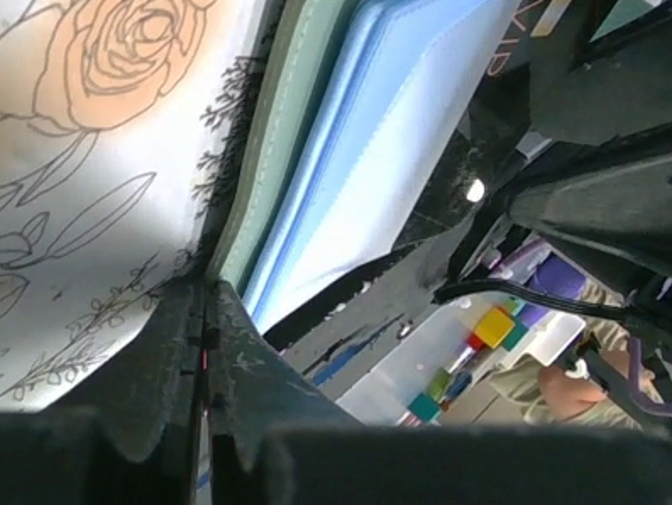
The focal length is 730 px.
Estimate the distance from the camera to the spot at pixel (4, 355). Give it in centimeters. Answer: approx. 11.1 cm
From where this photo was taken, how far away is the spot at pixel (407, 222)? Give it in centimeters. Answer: approx. 19.6 cm
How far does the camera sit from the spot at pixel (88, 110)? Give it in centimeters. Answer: approx. 8.8 cm
